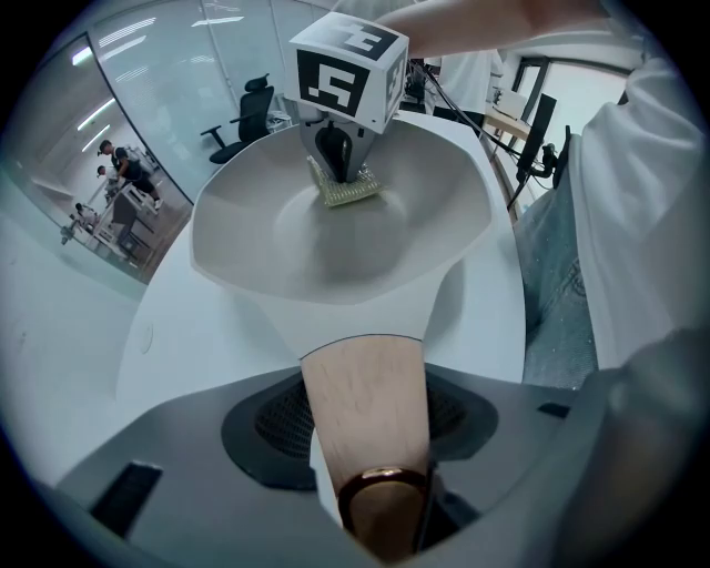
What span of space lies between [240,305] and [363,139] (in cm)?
24.9

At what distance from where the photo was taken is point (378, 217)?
22.0cm

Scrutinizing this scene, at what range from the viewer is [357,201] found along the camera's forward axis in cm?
23.6

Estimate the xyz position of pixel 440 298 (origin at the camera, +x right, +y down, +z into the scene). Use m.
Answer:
(0.097, 0.019, 0.178)

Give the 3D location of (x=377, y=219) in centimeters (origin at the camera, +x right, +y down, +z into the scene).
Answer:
(3.0, -8.6, 22.0)

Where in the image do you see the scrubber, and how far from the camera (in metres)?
[346, 188], 0.233 metres

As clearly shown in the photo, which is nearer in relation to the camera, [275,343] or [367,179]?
[275,343]

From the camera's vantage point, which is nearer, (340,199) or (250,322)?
(250,322)

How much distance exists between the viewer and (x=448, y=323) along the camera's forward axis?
167 mm

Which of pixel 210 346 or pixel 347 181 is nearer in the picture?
pixel 210 346

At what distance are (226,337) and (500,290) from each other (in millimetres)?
351

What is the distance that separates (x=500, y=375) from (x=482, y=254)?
0.507 ft

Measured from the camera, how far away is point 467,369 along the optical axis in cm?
14.5

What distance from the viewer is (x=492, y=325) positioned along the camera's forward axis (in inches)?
6.30

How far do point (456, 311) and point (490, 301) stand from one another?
52 mm

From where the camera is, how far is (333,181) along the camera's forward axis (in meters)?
0.238

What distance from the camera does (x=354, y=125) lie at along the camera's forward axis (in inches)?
5.49

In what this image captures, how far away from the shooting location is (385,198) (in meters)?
0.235
